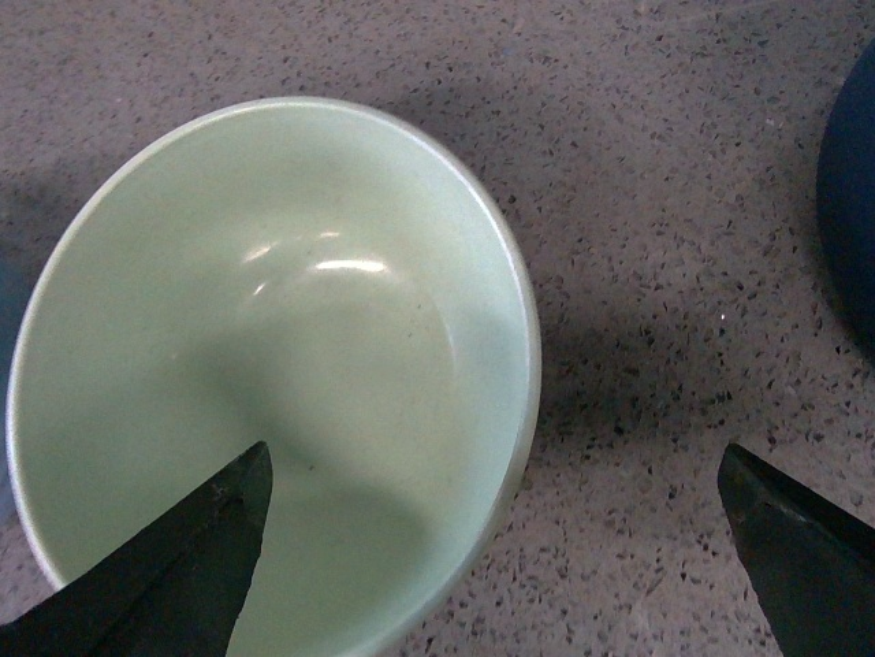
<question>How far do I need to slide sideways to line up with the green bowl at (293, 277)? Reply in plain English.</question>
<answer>Roughly 5.4 cm left.</answer>
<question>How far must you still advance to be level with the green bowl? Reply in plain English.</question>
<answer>The green bowl: 8.2 cm.</answer>
